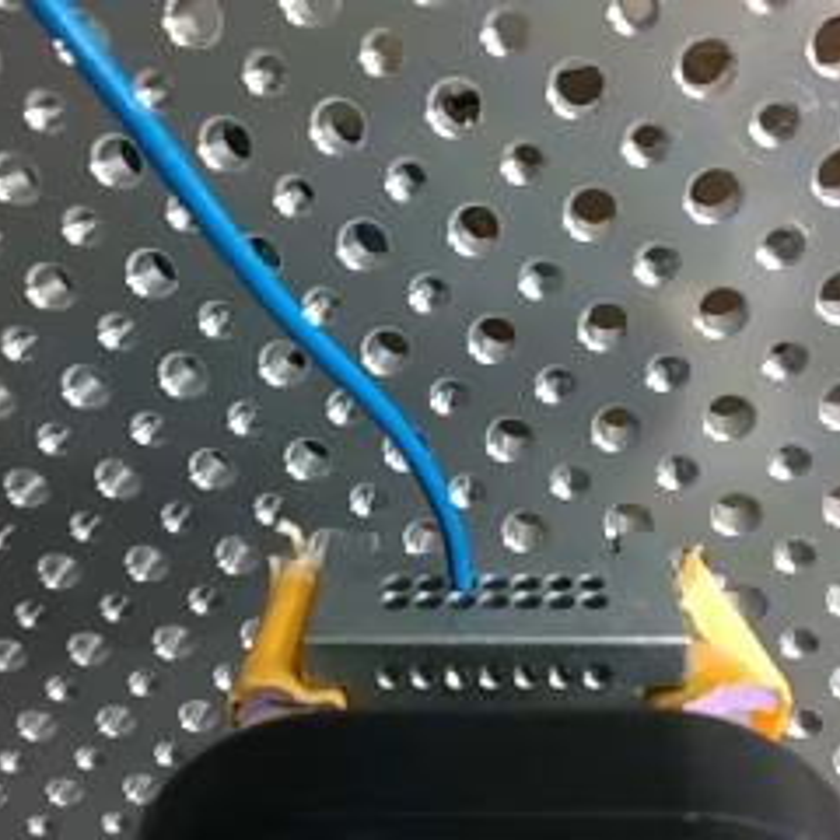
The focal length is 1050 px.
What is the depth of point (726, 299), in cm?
18.7
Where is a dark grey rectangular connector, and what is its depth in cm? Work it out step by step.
Location: (568, 638)
Opposite edges: (309, 621), (680, 621)
Apparent size = 680 - 309 = 371 px
Real size ~ 4.1 cm
Depth = focal length * real size / apparent size = 1050 * 4.1 / 371 = 11.6 cm
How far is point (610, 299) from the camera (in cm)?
18.4
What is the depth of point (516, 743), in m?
0.082
